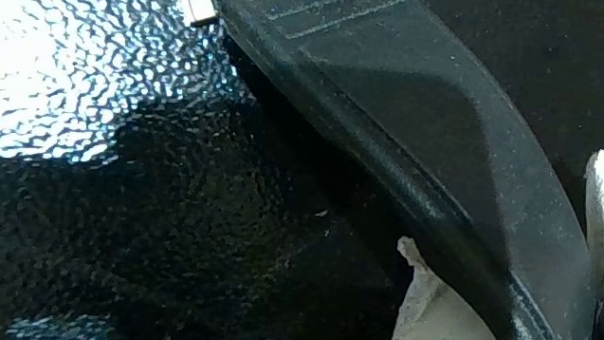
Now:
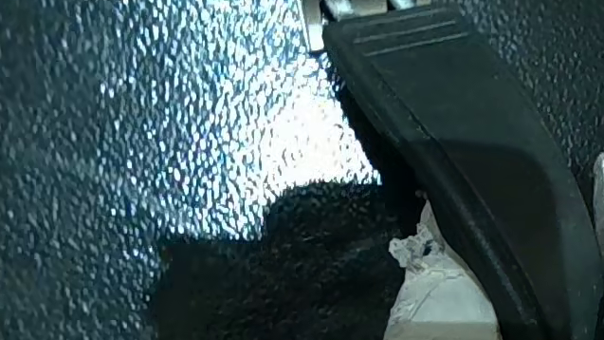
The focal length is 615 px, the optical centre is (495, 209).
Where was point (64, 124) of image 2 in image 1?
out of view
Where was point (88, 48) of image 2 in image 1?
out of view
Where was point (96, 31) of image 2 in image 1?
out of view
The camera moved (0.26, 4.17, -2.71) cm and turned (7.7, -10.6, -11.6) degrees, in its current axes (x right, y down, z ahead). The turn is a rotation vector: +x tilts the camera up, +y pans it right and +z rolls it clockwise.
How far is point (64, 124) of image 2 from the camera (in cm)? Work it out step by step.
In image 1: out of view, so can't triangulate
Depth ≈ 11.1 cm
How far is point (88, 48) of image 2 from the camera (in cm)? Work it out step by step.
In image 1: out of view, so can't triangulate
Depth ≈ 11.2 cm
